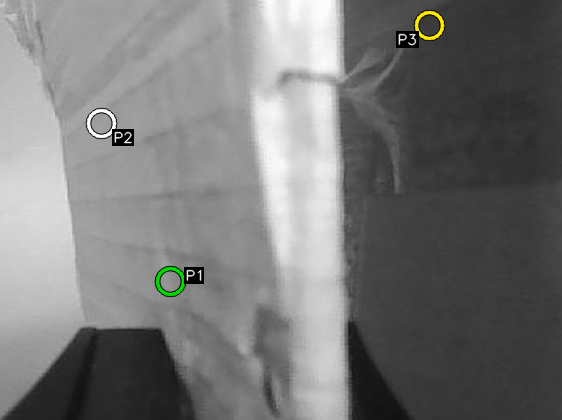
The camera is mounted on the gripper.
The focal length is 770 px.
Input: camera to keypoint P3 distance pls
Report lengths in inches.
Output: ~7.0 inches
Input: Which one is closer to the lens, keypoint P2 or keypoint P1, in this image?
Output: Keypoint P1
